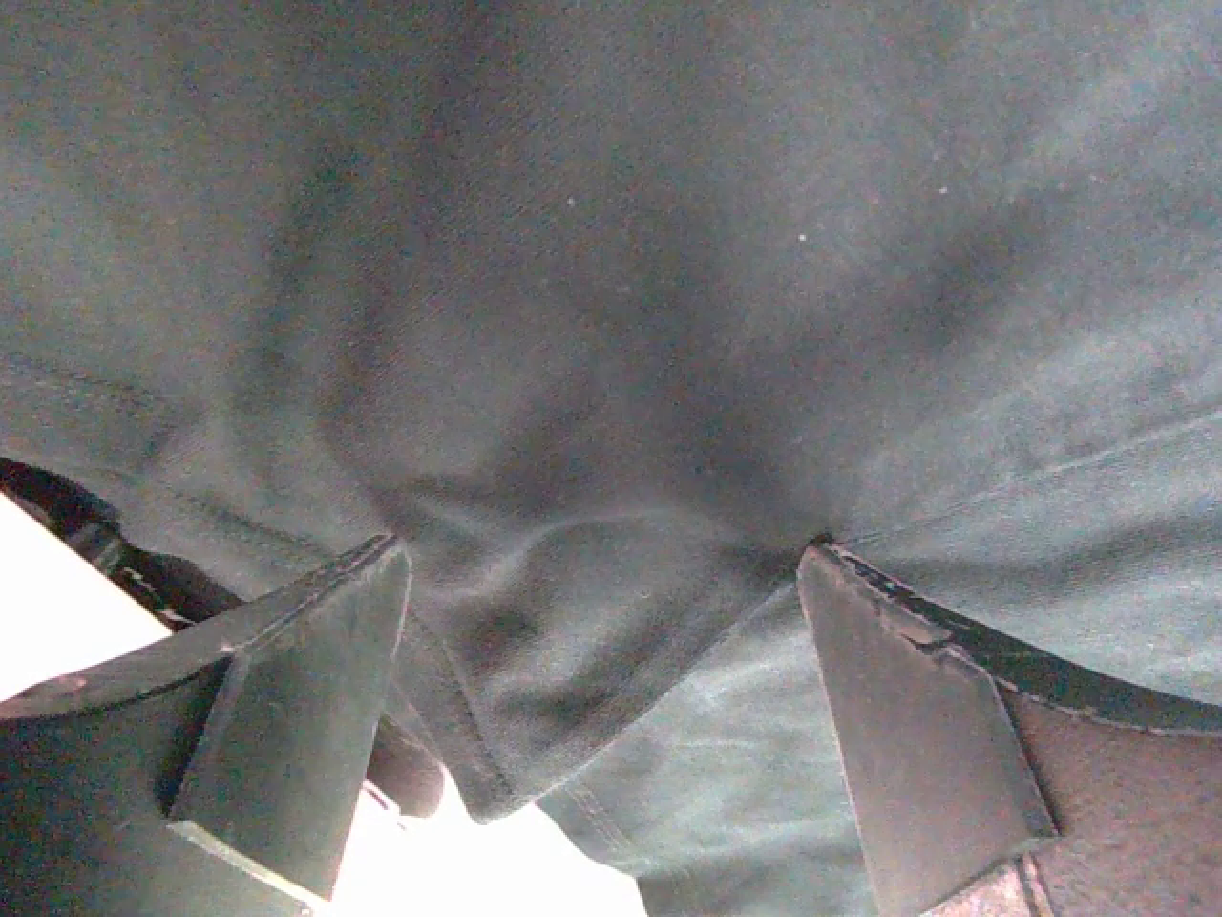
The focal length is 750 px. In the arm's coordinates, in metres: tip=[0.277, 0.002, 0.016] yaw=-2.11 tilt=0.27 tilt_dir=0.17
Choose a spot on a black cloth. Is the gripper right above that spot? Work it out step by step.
Black cloth: at (608, 300)
Where the gripper would land: (612, 530)
Offset right in the picture ≈ -0.002 m
Offset up in the picture ≈ 0.050 m
Picture right, in the arm's axes = (cos(yaw), sin(yaw)) = (cos(-2.11), sin(-2.11)) = (-0.513, -0.858)
Picture up, in the arm's axes = (-sin(yaw), cos(yaw)) = (0.858, -0.513)
Move = offset right × picture right + offset up × picture up = -0.002 × (-0.513, -0.858) + 0.050 × (0.858, -0.513) = (0.044, -0.024) m
Target = tip + move = (0.277, 0.002) + (0.044, -0.024) = (0.321, -0.022) m
Distance to move = √(0.044² + (-0.024)²) = 0.050 m
Lined up (within 0.02 m)? 0.050 ≥ 0.02, so no
